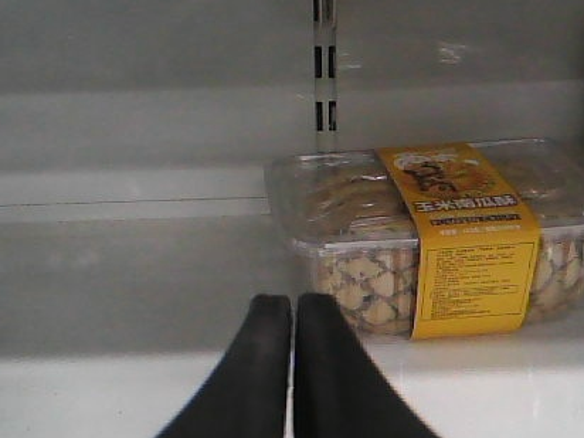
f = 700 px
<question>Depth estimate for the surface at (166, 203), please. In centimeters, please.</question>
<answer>roughly 65.4 centimeters</answer>
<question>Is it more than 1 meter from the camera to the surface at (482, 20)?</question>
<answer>no</answer>
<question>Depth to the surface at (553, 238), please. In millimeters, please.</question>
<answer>roughly 424 millimeters</answer>
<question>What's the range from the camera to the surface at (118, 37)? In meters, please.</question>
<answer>roughly 0.588 meters</answer>
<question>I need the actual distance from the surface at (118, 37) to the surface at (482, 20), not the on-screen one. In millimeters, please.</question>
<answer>roughly 306 millimeters</answer>
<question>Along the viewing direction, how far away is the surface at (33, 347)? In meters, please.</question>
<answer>roughly 0.492 meters</answer>
